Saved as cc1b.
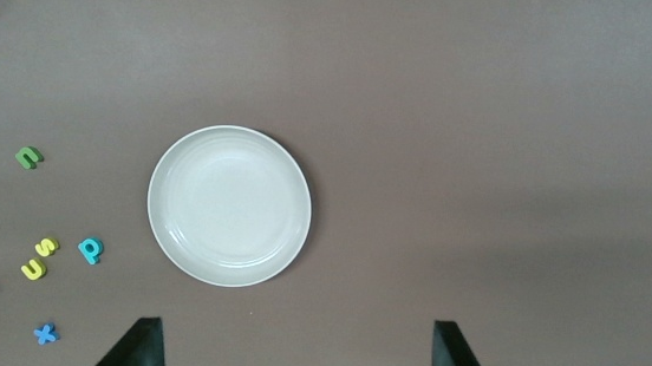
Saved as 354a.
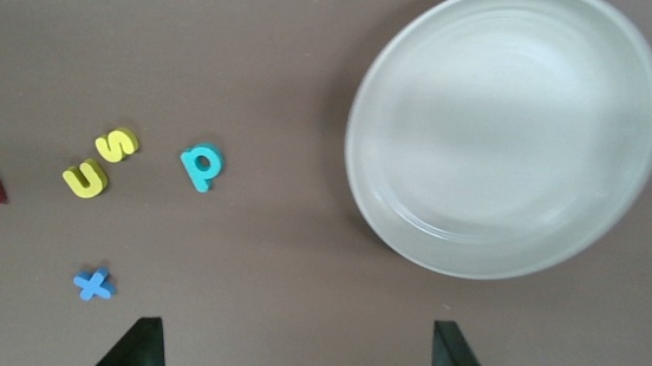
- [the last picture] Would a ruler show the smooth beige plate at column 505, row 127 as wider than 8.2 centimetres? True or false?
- True.
